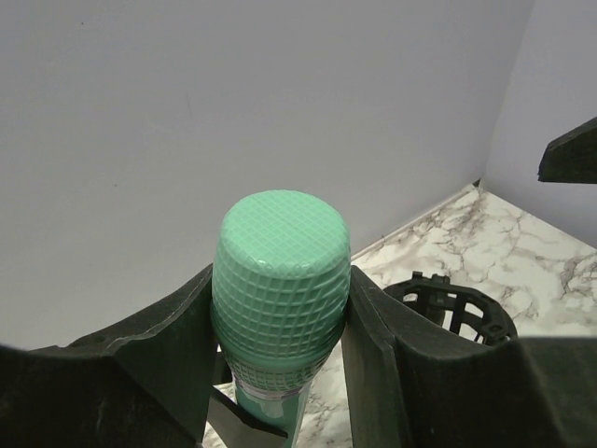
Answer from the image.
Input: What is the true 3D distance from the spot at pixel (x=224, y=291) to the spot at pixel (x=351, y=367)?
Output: around 4.3 centimeters
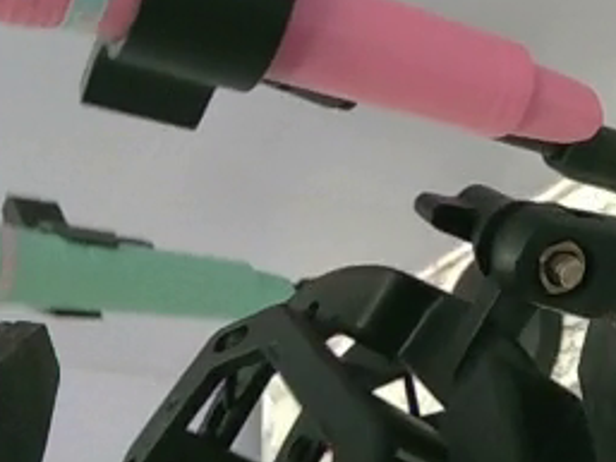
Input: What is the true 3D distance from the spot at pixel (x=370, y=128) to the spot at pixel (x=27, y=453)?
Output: around 42.5 centimeters
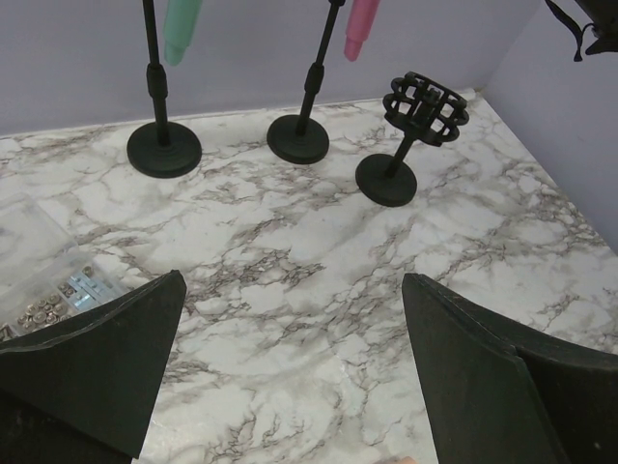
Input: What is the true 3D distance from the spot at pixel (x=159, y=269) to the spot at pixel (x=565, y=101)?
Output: around 82.5 centimeters
